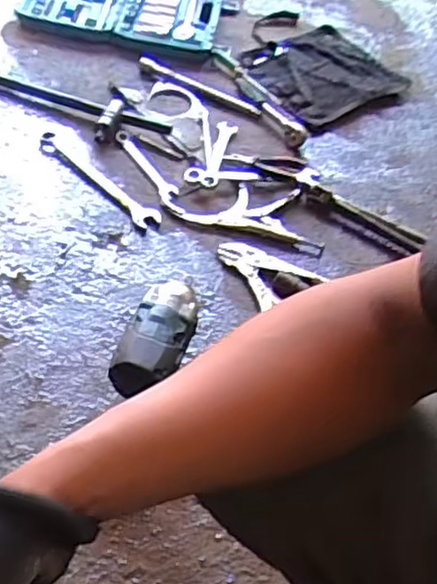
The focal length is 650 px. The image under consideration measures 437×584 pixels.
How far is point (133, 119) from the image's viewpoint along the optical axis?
1166 mm

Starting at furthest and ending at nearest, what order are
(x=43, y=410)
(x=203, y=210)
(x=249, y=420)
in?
(x=203, y=210), (x=43, y=410), (x=249, y=420)

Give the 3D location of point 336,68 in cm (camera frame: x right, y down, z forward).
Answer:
(21.6, -41.4, 134.6)

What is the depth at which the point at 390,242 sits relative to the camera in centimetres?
110.0

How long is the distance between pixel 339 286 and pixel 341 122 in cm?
94.0

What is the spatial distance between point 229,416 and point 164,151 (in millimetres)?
850

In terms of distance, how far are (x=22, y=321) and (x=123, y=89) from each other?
537mm

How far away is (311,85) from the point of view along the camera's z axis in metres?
1.305

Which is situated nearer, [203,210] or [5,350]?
[5,350]

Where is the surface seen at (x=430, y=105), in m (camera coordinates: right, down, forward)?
(0.386, -0.336, 1.334)

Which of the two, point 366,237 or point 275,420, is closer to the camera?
point 275,420

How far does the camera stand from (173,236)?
1.029 m

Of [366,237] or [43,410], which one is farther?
[366,237]

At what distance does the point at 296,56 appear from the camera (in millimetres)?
1354

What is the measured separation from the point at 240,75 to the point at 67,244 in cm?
51.5

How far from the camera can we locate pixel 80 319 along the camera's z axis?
2.934 feet

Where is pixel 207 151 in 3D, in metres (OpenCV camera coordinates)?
(-0.022, -0.233, 1.149)

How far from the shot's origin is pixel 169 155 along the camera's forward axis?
3.740 feet

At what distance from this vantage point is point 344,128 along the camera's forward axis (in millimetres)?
1251

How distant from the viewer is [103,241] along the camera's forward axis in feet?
3.280

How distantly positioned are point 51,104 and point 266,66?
1.363 ft

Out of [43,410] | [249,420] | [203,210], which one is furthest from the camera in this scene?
[203,210]

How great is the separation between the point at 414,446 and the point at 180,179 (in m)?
0.765
